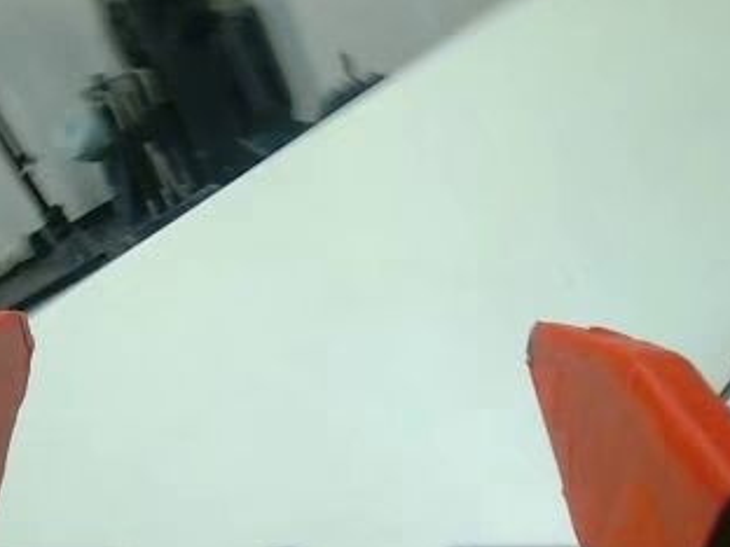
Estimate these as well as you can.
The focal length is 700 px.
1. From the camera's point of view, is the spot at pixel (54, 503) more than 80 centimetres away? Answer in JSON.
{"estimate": false}
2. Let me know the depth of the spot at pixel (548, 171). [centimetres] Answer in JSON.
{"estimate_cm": 51}
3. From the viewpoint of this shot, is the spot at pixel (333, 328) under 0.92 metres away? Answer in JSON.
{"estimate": true}
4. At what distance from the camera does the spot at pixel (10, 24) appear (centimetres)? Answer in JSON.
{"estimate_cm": 290}
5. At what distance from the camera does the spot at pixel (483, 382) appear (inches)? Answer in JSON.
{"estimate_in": 13}
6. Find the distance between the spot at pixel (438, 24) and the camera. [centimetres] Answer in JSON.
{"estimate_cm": 290}
